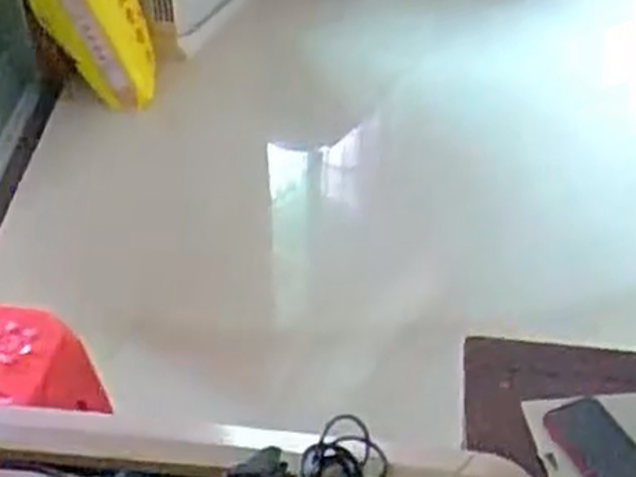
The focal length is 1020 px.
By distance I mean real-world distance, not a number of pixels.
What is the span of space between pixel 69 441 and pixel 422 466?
287 mm

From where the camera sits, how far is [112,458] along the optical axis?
0.816 meters

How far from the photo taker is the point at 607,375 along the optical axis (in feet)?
4.531

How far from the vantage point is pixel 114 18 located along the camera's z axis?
260.1 centimetres

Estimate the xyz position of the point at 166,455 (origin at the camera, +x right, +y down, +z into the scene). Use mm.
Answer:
(-124, 178, 825)

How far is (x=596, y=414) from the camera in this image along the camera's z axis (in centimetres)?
129.7

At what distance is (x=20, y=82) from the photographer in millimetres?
2658

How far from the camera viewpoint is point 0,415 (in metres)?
0.841

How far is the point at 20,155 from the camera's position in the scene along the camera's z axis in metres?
2.830

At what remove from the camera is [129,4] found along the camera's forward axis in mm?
2560

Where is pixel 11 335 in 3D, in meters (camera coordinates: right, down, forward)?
(-0.357, 0.113, 1.163)

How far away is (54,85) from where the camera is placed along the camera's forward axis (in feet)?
8.972

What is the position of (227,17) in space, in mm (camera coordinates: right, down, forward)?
(-239, -580, 2669)

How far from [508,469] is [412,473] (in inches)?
3.21
